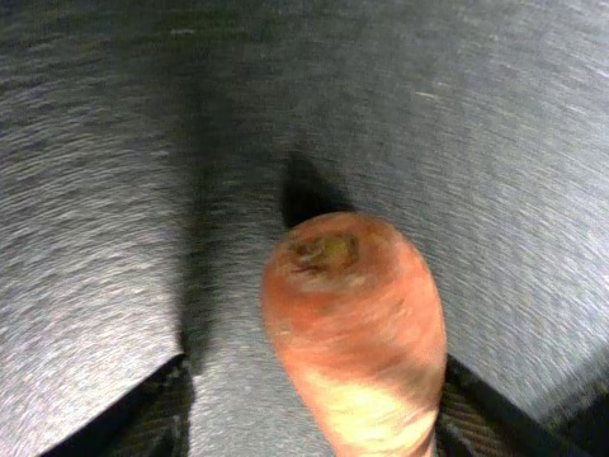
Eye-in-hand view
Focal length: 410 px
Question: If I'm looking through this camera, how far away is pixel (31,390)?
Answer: About 98mm

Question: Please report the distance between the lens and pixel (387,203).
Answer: About 81mm

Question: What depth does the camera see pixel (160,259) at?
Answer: About 83mm

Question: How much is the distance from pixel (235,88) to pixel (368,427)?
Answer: About 64mm

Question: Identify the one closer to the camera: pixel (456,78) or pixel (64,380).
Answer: Pixel (456,78)

